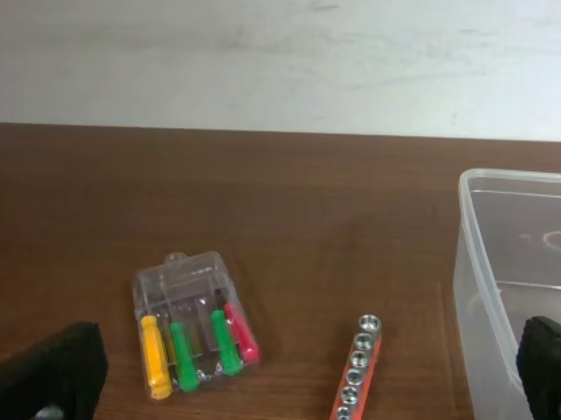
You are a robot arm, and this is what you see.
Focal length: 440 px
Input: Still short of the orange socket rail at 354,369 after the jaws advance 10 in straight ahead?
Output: nope
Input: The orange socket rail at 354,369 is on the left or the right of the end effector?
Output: right
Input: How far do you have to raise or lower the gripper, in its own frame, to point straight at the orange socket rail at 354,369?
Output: down 5.9 in
